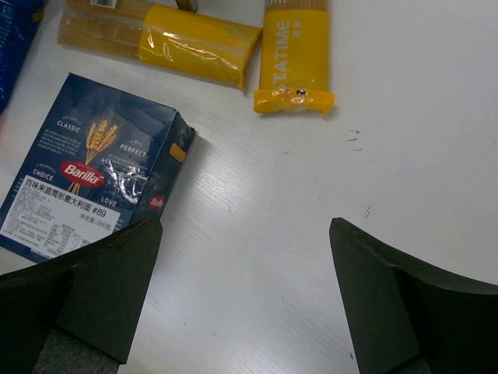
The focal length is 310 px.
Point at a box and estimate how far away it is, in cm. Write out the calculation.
Pixel: (99, 171)
Opposite edges: (30, 150), (161, 212)
Apparent span = √((161 - 30)² + (212 - 150)²) = 145 px
Actual span ≈ 15.0 cm
Depth = focal length · actual span / apparent span = 310 · 15.0 / 145 = 32.1 cm
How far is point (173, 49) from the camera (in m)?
0.380
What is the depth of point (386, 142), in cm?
36.4
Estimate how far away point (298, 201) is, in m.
0.362
